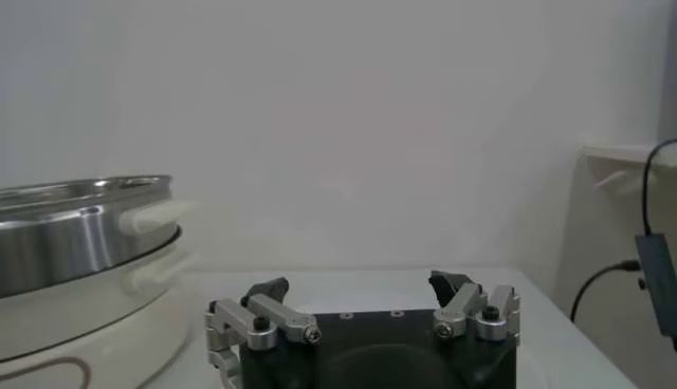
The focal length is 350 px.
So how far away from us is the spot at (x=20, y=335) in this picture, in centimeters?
~31.6 centimeters.
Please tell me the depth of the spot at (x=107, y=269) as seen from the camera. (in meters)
~0.355 meters.
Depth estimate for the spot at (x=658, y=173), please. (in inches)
~21.7 inches.
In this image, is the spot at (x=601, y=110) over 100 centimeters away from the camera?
No.
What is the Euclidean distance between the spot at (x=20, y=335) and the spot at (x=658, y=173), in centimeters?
~85.0 centimeters.
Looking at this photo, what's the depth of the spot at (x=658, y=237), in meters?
~0.444 meters.
